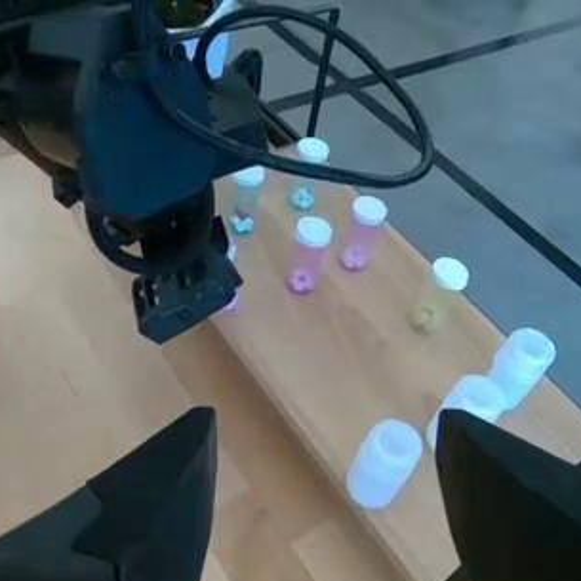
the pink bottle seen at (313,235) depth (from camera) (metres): 0.456
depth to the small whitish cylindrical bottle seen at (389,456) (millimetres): 350
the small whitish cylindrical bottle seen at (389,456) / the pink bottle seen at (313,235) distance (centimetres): 18.0
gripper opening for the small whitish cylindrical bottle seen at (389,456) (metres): 0.030
